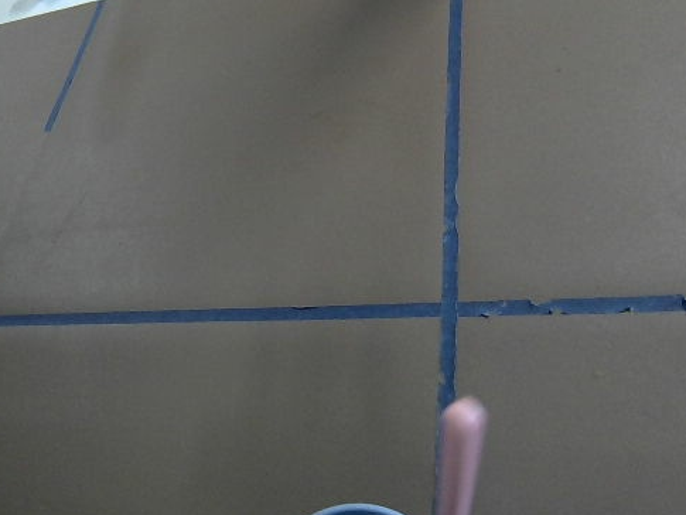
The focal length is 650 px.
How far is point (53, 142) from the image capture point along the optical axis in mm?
618

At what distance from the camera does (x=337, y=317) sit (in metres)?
0.425

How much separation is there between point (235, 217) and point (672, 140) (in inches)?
11.78

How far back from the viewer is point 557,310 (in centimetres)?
38.4

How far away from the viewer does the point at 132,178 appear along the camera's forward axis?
556 mm

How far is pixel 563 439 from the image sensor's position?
34.8cm

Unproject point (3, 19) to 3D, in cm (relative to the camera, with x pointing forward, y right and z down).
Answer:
(99.4, -53.2, -37.4)

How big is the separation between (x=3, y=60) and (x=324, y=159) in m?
0.465

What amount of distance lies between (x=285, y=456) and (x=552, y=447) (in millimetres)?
150

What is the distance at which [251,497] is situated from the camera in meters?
0.380

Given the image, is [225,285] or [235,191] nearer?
[225,285]

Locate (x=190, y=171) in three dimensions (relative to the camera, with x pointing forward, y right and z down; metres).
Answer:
(0.538, -0.127, -0.071)

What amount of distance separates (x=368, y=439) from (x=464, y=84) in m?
0.272

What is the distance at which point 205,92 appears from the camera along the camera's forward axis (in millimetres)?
583

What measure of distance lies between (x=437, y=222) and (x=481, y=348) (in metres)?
0.094

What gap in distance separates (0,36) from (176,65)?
29.7 centimetres

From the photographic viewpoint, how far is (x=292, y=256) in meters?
0.460

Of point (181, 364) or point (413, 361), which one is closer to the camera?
point (413, 361)

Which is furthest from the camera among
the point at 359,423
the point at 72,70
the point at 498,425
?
the point at 72,70

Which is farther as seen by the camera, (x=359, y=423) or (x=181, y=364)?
(x=181, y=364)

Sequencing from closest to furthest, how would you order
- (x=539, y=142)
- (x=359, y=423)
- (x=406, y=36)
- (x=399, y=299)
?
1. (x=359, y=423)
2. (x=399, y=299)
3. (x=539, y=142)
4. (x=406, y=36)

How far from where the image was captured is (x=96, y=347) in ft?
1.550

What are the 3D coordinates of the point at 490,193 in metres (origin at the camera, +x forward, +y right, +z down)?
(0.439, 0.097, -0.042)
